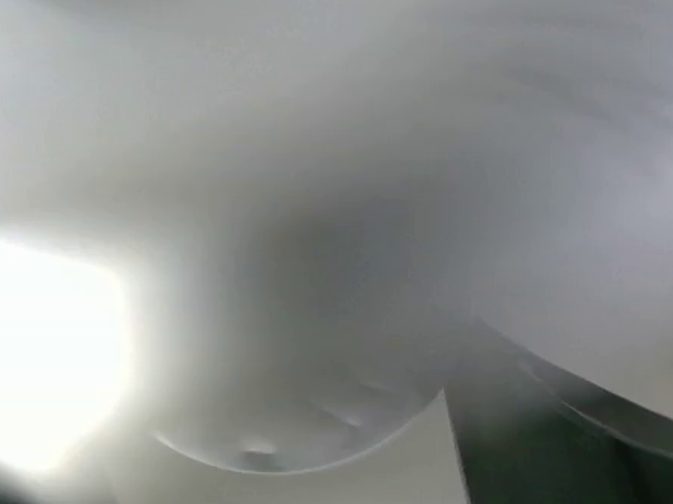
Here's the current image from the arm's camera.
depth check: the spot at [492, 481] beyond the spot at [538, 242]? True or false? False.
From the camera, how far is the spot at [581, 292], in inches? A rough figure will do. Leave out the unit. 9
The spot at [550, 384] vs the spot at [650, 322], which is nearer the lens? spot at [550, 384]
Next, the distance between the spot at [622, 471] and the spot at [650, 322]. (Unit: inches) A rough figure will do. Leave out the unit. 8
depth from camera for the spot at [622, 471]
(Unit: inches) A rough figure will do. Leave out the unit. 3
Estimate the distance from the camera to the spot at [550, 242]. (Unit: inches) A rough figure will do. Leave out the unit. 9
